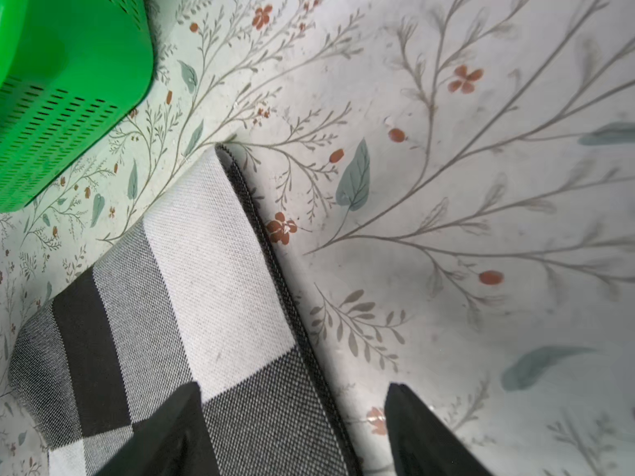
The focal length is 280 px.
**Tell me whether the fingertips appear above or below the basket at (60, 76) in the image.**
Below.

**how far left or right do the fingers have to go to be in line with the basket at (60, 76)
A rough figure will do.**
16 centimetres left.

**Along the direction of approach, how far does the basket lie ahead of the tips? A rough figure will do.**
14 centimetres.

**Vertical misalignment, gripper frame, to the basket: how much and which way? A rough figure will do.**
10 centimetres up.

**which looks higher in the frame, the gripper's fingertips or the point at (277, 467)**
The gripper's fingertips.

